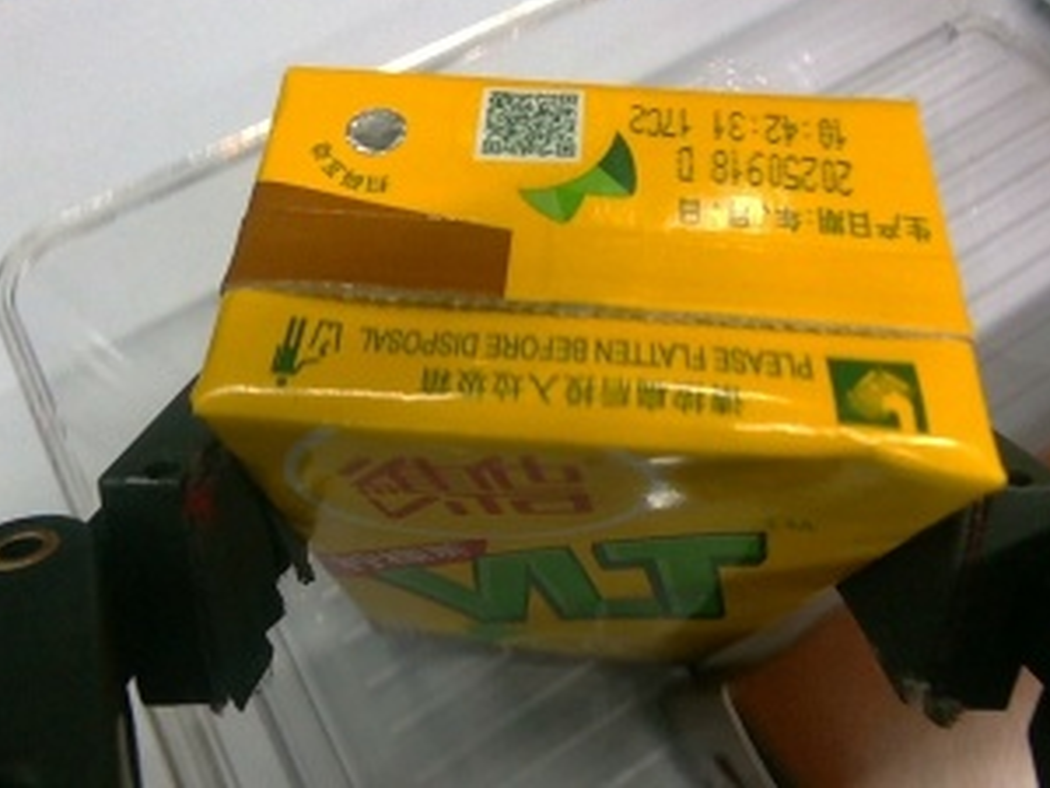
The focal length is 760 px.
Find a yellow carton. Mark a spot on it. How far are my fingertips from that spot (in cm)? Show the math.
Where the fingertips would meet: at (545, 412), depth ≈ 11.2 cm
Yellow carton: at (593, 383), depth ≈ 6.4 cm
Ahead = object depth − fingertip depth = 6.4 − 11.2 = -4.8 cm
Right of the fingertips ≈ -0.1 cm
Down from the fingertips ≈ -0.5 cm
Straight-line distance = √(ahead² + right² + down²) = √((-4.8)² + (-0.1)² + (-0.5)²) = 4.8 cm
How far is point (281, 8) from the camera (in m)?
0.242
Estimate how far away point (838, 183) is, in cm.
7.2
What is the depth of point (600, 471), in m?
0.066
